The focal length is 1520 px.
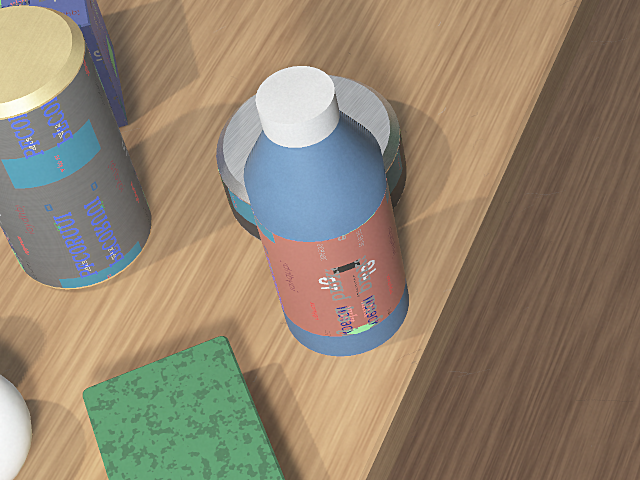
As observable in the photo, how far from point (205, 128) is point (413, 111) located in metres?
0.103

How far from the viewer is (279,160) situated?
0.575 metres

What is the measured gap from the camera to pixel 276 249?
60.6 cm

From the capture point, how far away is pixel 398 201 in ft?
2.281

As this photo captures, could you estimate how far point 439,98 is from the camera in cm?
73.8

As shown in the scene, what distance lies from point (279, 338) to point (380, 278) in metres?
0.065

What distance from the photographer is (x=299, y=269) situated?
1.995 ft

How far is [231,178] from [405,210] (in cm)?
8.2

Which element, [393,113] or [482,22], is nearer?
[393,113]

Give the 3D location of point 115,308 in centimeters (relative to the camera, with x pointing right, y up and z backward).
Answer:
(-9.3, -3.1, -68.9)

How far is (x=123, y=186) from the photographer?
67.2cm

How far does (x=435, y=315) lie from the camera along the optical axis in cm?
65.9

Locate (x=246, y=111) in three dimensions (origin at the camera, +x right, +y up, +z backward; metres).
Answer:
(-0.034, 0.060, -0.704)

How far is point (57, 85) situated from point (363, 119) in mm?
148

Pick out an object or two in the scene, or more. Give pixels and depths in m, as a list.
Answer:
- can [63,157]: 0.632 m

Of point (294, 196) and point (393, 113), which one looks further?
point (393, 113)

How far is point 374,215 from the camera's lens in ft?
1.955

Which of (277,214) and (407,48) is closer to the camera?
(277,214)
